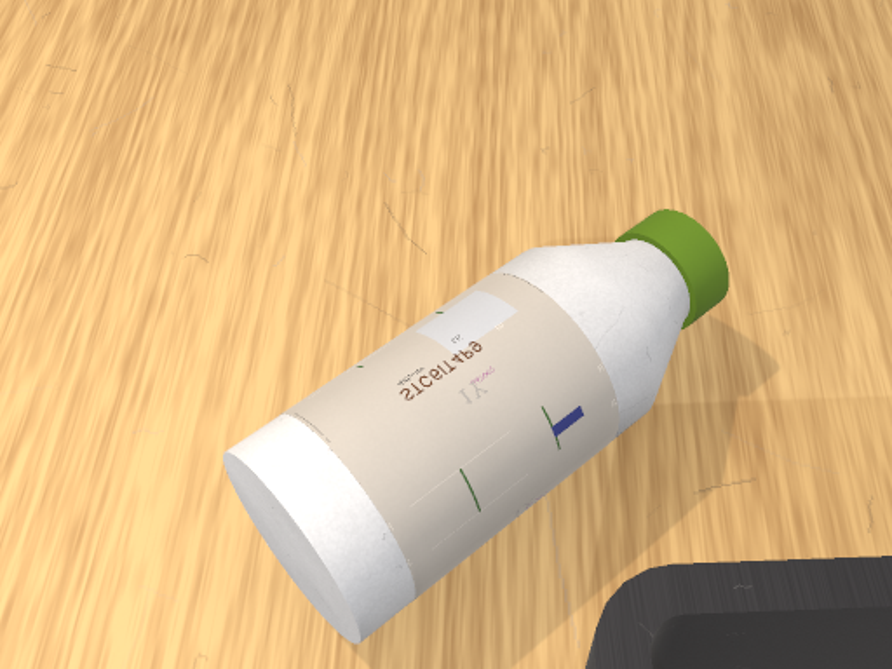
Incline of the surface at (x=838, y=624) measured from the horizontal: 90°
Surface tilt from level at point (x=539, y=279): 14°
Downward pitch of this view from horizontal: 53°
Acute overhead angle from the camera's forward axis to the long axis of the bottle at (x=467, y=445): 51°
